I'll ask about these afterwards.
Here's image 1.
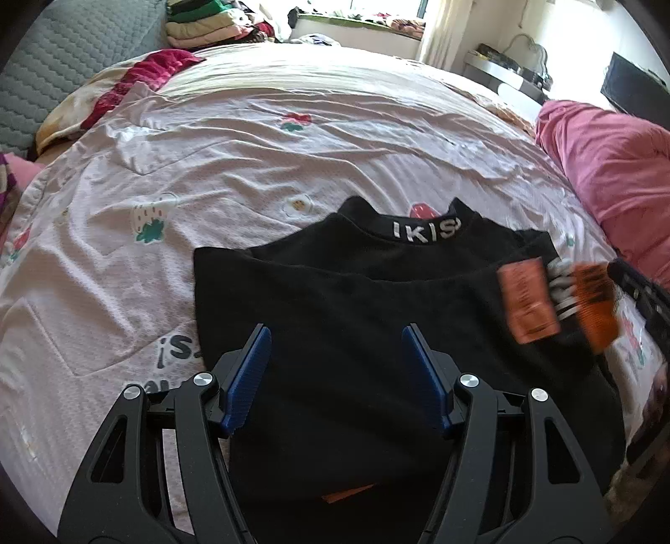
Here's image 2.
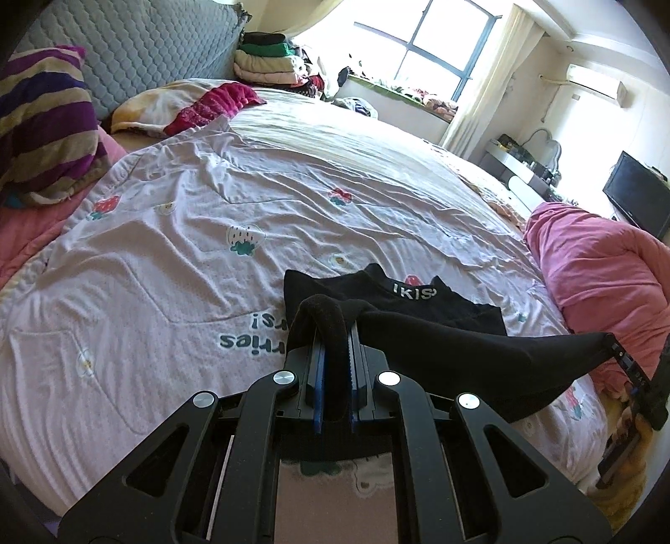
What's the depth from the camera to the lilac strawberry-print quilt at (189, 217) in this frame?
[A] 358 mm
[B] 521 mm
A
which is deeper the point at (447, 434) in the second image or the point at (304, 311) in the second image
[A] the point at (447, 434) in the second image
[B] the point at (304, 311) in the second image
B
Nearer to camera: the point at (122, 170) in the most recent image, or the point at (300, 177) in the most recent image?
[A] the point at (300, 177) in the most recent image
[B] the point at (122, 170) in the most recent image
B
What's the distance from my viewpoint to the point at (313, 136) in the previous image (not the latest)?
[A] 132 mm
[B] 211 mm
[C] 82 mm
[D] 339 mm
D
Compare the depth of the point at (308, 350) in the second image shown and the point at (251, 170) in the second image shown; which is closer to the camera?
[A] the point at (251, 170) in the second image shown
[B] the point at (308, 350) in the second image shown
B
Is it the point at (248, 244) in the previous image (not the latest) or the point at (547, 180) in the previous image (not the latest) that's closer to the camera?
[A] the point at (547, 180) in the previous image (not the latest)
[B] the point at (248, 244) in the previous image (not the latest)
B
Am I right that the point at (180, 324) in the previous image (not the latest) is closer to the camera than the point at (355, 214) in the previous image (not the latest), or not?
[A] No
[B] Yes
B
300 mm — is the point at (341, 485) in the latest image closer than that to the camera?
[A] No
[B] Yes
B
